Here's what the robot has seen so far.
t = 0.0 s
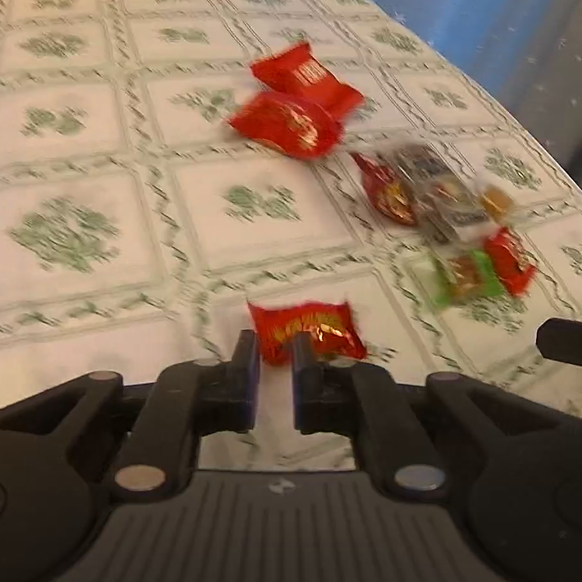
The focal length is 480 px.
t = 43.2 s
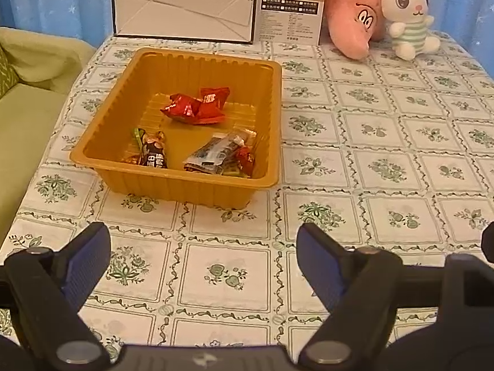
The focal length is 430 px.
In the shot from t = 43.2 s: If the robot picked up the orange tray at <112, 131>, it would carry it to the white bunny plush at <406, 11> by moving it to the right in the frame.
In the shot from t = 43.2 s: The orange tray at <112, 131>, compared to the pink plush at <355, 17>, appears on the left side in the image.
